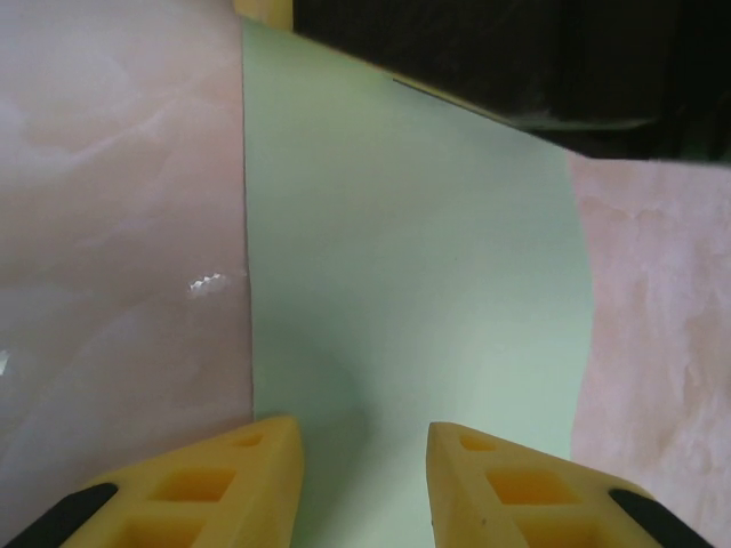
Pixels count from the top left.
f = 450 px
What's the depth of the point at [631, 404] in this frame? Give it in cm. 15.4 centimeters
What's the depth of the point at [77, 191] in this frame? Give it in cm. 7.7 centimeters
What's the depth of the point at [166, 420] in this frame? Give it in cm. 8.3 centimeters
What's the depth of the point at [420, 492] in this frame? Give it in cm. 11.1 centimeters
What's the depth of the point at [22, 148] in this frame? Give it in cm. 7.4 centimeters
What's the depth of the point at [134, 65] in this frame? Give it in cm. 8.2 centimeters
